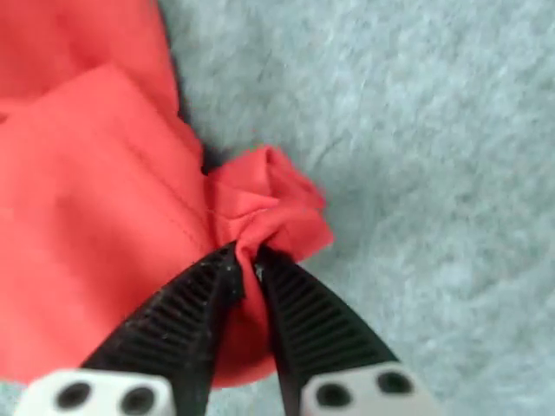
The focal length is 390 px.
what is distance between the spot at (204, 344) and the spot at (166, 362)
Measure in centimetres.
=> 1.0 cm
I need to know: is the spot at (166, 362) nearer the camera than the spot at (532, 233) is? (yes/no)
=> yes
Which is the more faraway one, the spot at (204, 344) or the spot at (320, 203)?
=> the spot at (320, 203)
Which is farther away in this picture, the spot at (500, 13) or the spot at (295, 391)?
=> the spot at (500, 13)
